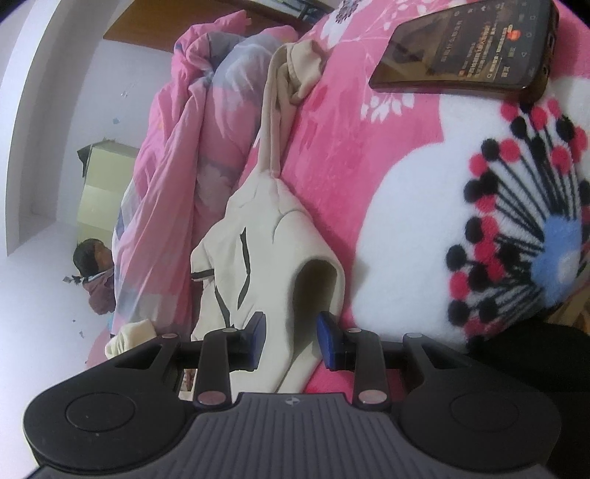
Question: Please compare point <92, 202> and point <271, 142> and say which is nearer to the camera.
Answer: point <271, 142>

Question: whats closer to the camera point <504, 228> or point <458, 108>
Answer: point <504, 228>

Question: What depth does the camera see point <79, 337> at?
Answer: 138.5 cm

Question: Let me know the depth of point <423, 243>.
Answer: 11.6 cm

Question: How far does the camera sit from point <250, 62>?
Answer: 60.6 cm

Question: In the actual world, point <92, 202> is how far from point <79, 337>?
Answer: 113.7 cm

